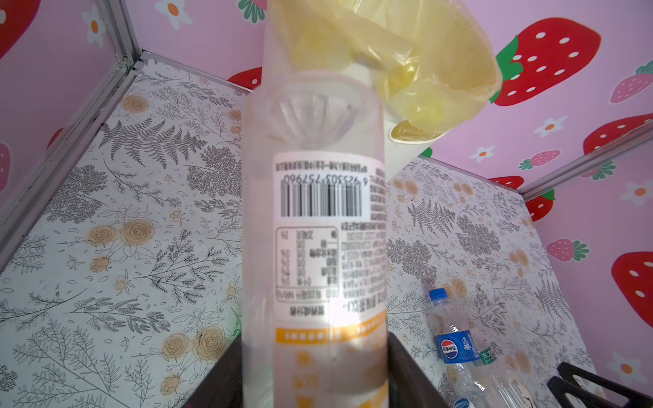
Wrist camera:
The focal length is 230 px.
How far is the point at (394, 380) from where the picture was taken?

About 77mm.

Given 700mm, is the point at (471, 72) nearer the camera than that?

Yes.

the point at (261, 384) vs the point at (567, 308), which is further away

The point at (567, 308).

